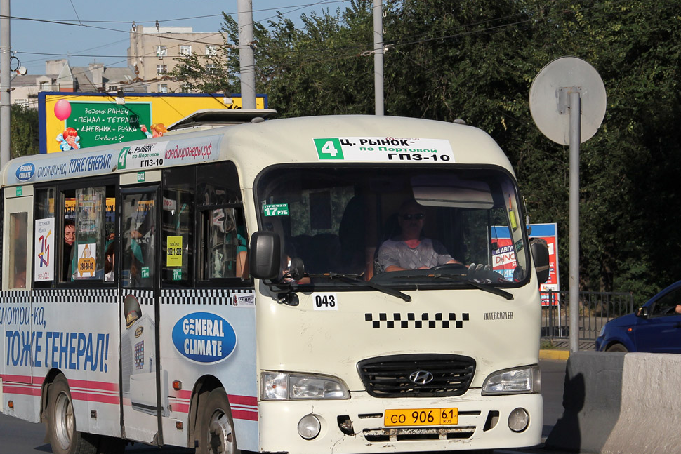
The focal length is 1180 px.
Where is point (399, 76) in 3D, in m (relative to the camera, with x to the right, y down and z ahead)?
(1.85, -4.70, 36.91)

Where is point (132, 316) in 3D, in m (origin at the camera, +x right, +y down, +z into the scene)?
(-1.68, 0.72, 9.49)

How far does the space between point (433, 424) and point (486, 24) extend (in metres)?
29.0

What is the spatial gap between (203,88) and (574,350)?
3912cm

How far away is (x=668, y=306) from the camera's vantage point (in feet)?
50.6

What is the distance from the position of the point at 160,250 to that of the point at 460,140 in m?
2.48

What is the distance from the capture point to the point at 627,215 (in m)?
29.8

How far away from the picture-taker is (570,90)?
11.2 meters

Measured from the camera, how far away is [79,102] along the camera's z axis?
34031 mm

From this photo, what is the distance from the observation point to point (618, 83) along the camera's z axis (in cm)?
2965

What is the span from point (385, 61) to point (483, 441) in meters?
29.7

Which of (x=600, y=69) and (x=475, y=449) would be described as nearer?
(x=475, y=449)

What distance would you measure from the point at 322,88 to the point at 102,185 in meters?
32.9

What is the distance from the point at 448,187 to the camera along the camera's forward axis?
8547mm

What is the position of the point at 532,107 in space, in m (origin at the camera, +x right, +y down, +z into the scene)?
(1.80, -1.13, 11.16)

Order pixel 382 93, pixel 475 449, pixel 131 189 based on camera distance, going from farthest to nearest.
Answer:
1. pixel 382 93
2. pixel 131 189
3. pixel 475 449

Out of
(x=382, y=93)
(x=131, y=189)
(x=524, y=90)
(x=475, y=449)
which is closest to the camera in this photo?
(x=475, y=449)

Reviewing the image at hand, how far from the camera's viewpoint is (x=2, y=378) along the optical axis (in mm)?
11748

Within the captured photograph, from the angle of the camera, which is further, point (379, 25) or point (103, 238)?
point (379, 25)

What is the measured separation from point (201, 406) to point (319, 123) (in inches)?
87.0

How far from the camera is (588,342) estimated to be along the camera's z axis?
75.5 feet

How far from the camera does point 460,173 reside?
28.3 feet

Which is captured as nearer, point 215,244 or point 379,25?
point 215,244
